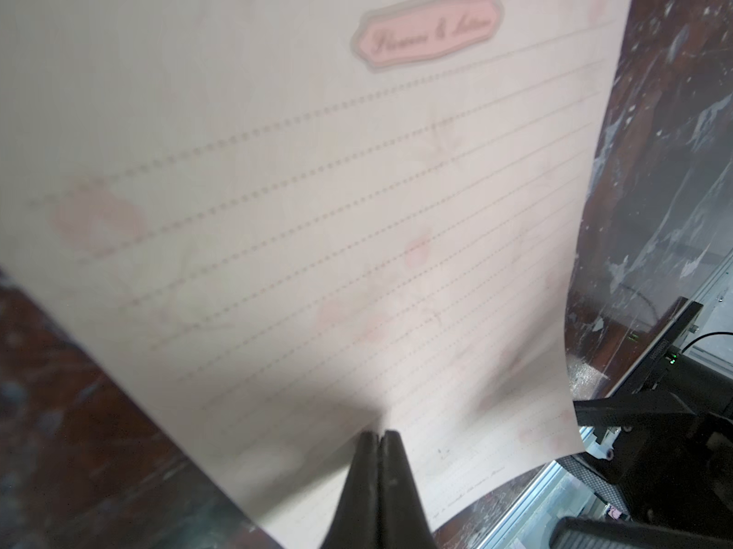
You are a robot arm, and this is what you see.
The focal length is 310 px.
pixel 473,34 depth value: 0.06 m
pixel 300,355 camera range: 0.07 m
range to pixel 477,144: 0.07 m
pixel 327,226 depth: 0.06 m
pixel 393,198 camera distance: 0.07 m
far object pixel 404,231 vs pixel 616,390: pixel 616,390
